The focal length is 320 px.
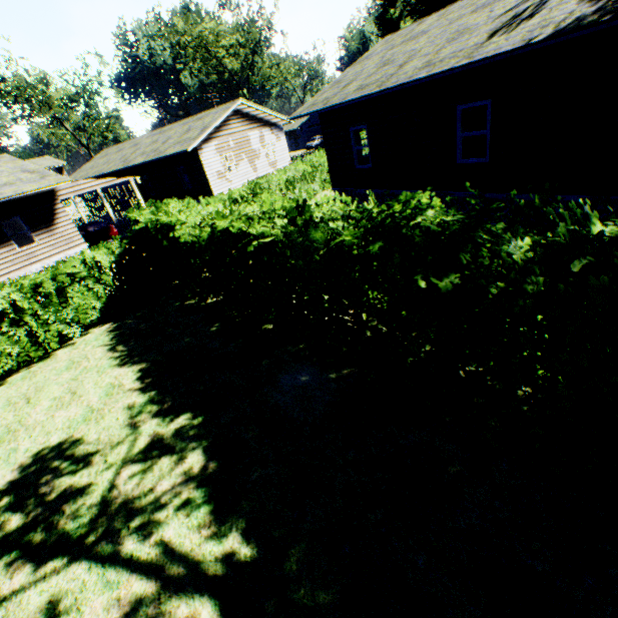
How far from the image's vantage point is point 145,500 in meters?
4.77

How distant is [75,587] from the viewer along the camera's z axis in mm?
3949

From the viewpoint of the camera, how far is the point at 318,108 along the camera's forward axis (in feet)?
41.9

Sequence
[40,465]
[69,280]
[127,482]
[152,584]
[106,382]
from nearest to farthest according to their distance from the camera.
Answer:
1. [152,584]
2. [127,482]
3. [40,465]
4. [106,382]
5. [69,280]

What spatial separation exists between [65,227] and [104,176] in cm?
1433

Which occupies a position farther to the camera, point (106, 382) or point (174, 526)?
point (106, 382)

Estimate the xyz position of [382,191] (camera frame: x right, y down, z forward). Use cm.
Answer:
(305, -489, 1344)

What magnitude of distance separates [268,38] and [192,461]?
80714 mm

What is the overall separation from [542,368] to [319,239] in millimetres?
3044

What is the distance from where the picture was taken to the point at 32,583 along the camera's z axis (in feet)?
13.5

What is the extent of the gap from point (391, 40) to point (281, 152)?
15870mm

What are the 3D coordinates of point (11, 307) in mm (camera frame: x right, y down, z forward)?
(-8190, -30, 8768)

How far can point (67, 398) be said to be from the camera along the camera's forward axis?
759cm

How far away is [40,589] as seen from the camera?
402 centimetres

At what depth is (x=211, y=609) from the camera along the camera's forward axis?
3446mm

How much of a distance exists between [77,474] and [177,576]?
300 centimetres

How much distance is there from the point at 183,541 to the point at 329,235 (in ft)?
14.9

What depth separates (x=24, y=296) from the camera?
361 inches

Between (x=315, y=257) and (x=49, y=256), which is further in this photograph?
(x=49, y=256)

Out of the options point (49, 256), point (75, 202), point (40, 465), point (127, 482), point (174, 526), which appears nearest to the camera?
point (174, 526)

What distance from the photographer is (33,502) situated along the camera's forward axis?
5.21 meters

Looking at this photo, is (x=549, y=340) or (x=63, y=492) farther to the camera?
(x=63, y=492)

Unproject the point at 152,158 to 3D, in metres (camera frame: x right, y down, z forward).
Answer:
(-11.19, -10.77, 23.00)
